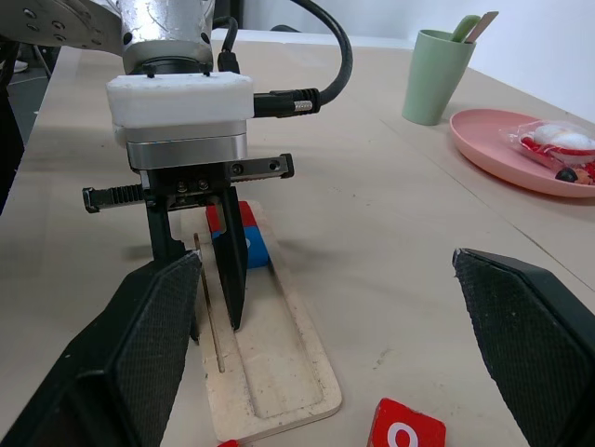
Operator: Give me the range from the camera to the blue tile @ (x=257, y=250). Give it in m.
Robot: Around 0.236 m
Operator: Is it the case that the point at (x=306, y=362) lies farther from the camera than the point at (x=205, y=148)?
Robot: Yep
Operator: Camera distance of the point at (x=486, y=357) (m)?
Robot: Around 0.085 m
